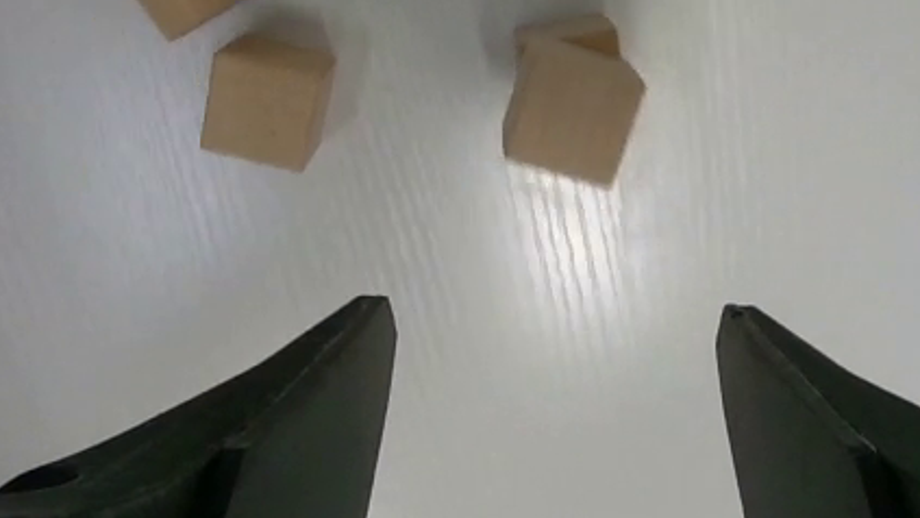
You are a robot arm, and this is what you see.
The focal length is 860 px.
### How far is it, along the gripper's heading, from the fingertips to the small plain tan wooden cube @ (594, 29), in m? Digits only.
0.117

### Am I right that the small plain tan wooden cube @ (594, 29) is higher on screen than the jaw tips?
yes

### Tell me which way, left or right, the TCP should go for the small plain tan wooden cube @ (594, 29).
right

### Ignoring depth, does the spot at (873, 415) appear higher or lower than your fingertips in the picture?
lower

